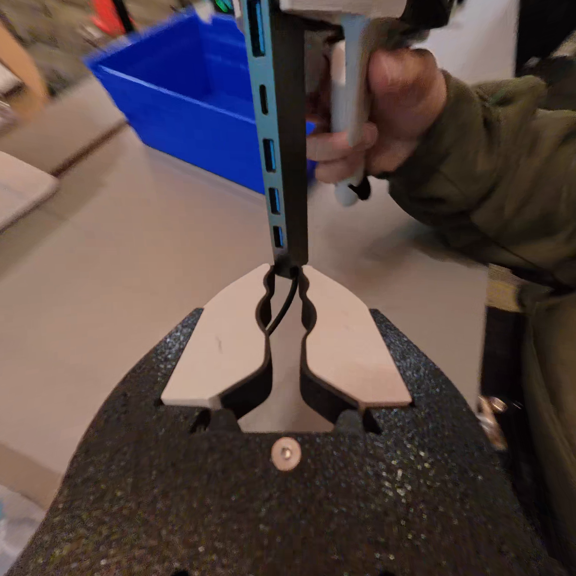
Is it the spot at 3,2 or the spot at 501,190 that's closer to the camera? -> the spot at 501,190
Between the spot at 397,20 and the spot at 472,248, which is nearer the lens? -> the spot at 397,20
Need the closer of the spot at 448,102 and the spot at 166,107 to the camera. -> the spot at 448,102
How far into the scene is the spot at 461,228, counting from the camera? -> 0.265m
How far is the spot at 501,190 located from the spot at 166,107? -> 0.370m
